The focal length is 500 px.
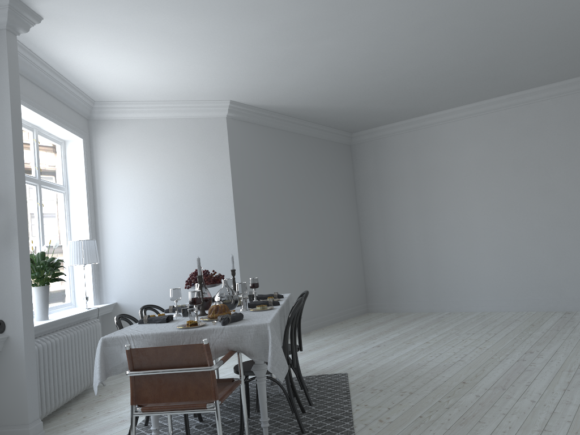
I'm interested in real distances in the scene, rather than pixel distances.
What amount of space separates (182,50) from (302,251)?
3857 millimetres

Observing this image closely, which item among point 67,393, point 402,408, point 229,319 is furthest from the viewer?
point 67,393

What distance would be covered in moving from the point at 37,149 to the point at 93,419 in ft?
9.62

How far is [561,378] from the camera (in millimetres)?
4142

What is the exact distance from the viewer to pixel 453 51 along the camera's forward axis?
573 cm

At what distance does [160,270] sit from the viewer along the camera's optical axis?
21.1 feet

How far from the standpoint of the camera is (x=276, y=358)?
9.58ft

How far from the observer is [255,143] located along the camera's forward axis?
23.8ft

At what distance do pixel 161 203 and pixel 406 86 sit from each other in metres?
3.65

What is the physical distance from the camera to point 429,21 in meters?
4.89

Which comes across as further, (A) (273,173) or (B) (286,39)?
(A) (273,173)

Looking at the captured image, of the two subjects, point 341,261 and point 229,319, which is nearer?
point 229,319

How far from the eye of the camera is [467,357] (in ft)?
16.9

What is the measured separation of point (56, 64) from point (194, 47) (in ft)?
4.64

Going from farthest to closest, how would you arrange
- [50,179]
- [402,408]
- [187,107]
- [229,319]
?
1. [187,107]
2. [50,179]
3. [402,408]
4. [229,319]

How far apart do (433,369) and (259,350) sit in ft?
8.21

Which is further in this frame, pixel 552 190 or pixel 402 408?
pixel 552 190

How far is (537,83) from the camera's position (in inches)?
288

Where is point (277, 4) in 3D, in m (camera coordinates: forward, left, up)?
(4.27, 0.10, 1.81)

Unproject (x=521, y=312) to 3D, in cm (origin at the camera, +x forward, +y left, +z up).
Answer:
(768, -354, -145)

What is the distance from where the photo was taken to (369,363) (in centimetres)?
530

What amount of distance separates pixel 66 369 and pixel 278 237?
3.59 meters

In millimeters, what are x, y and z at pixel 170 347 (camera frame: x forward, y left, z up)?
(2685, 637, -695)
